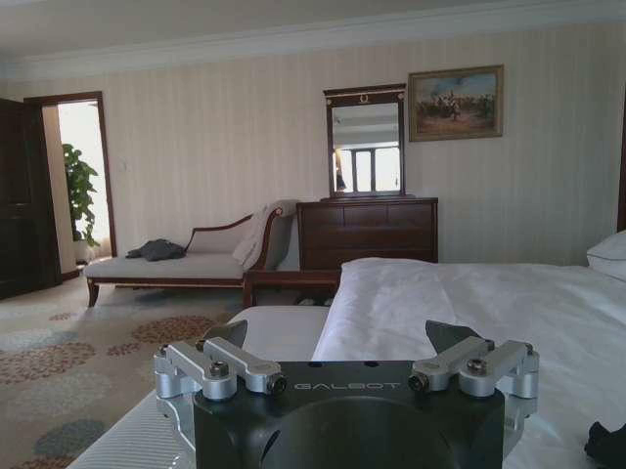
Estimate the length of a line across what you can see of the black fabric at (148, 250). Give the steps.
Actual size ≈ 52.6 cm
Opposite edges: (127, 253), (182, 247)
Size in pixels = √((182 - 127)² + (253 - 247)²) = 55 px
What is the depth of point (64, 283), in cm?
412.3
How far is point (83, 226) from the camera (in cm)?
449.1
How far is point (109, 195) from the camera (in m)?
3.88
